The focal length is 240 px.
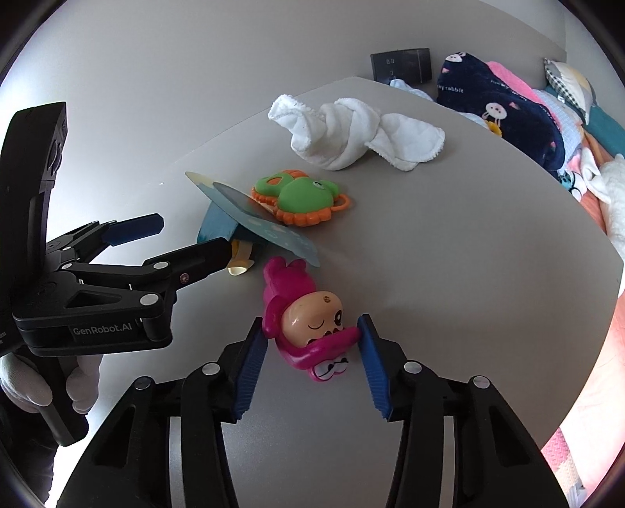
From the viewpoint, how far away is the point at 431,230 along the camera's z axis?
14.7cm

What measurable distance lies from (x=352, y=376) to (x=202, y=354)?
0.10 m

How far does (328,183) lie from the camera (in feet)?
0.55

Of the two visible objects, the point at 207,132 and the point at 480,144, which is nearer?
the point at 480,144

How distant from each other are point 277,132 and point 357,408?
29.2 centimetres

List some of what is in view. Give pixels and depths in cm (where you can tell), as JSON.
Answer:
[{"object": "grey table", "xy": [449, 254], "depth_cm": 13.6}, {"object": "dark blanket", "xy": [504, 109]}, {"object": "cup", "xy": [218, 227], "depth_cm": 13.4}]

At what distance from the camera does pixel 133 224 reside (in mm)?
154

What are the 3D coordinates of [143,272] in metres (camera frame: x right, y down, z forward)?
(-0.069, 0.004, 0.080)

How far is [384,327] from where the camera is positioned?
0.12 meters

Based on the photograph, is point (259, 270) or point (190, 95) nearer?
point (259, 270)

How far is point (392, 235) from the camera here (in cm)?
15.3

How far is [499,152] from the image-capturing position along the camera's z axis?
0.549 ft

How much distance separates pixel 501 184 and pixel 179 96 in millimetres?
395

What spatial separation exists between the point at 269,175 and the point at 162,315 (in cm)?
18.3

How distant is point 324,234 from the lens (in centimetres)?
16.6

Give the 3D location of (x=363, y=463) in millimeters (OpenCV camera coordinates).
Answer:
(26, 104, 90)

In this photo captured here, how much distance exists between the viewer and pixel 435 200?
15.8cm

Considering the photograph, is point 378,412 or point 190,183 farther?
point 190,183
